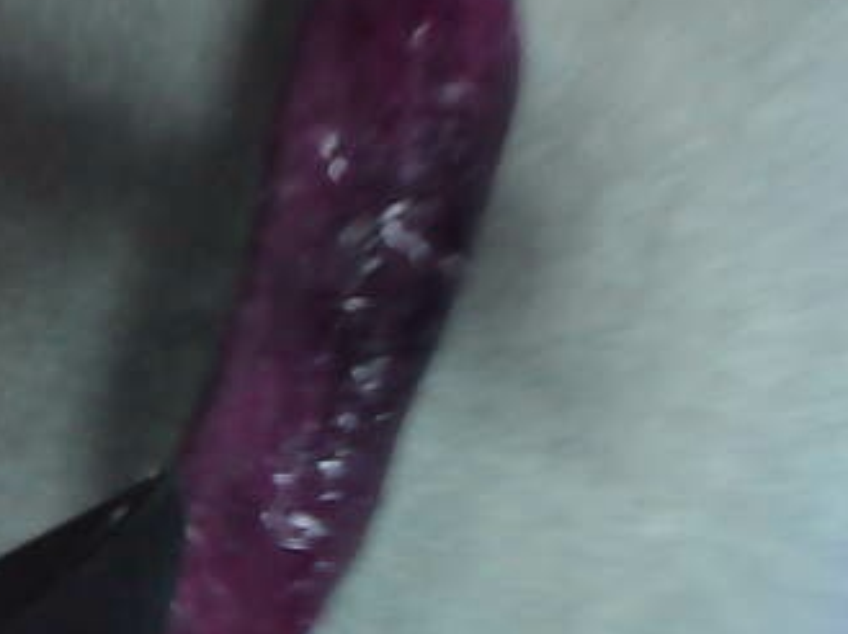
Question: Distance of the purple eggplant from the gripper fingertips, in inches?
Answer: approx. 2.2 inches

